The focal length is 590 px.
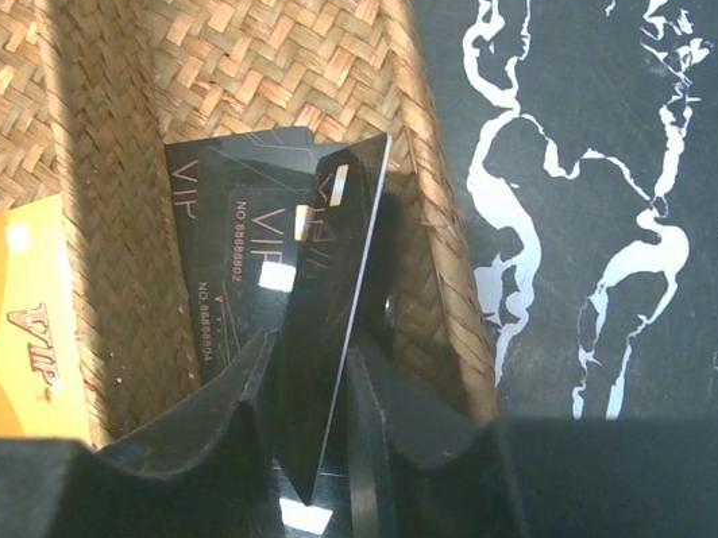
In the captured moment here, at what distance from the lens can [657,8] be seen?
6.93 inches

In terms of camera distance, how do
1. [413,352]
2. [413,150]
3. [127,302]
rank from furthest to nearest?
[413,352]
[127,302]
[413,150]

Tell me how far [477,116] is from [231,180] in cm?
7.8

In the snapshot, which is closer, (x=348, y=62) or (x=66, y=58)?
(x=66, y=58)

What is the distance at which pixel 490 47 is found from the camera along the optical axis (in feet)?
0.59

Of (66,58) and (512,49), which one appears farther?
(512,49)

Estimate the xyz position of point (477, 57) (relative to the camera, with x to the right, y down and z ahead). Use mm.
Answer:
(36, -65, 181)

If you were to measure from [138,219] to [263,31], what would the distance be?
76mm

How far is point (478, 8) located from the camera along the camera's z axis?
182mm

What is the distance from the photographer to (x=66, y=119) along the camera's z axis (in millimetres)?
131

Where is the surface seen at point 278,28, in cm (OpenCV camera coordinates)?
(-2.6, -7.7, 18.7)

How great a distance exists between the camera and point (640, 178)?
0.17 meters

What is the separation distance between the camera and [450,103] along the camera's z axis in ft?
0.59

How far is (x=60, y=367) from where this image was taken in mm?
184

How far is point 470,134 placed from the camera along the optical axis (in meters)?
0.18

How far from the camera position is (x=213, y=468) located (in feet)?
0.25

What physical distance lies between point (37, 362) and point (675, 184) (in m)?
0.20

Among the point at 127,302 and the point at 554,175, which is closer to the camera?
the point at 127,302

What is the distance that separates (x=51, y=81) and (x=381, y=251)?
0.10 meters

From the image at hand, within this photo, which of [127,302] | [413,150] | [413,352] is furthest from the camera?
[413,352]

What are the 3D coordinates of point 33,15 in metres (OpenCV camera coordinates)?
(-0.115, -0.090, 0.198)

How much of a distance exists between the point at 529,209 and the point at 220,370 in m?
0.10

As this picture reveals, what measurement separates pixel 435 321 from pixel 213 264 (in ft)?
0.23
